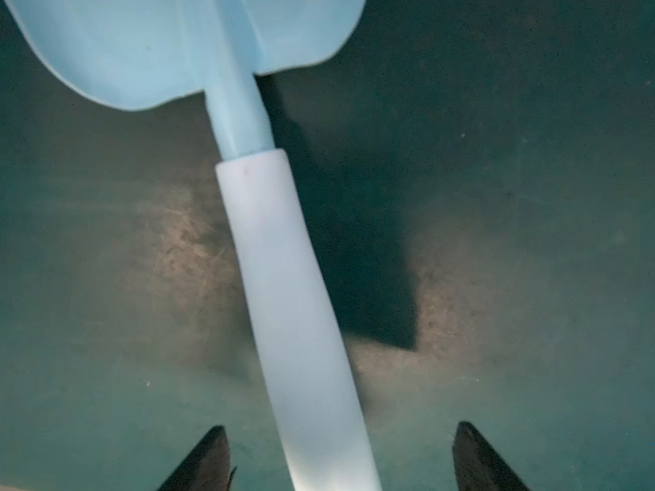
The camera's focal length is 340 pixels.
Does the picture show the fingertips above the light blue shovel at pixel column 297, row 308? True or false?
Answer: false
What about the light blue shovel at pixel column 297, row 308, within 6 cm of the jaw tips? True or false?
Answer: true
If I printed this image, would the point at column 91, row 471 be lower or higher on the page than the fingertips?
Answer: lower
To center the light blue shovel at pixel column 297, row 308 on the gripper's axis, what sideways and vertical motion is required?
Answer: left 1.2 cm and up 3.0 cm
